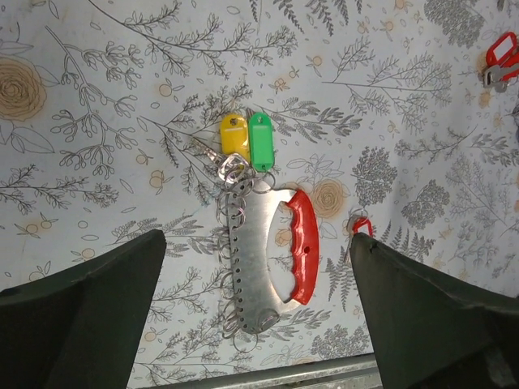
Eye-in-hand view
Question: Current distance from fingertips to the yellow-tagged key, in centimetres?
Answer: Close to 12.4 cm.

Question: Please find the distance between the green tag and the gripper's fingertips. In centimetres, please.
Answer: About 13.6 cm from the green tag.

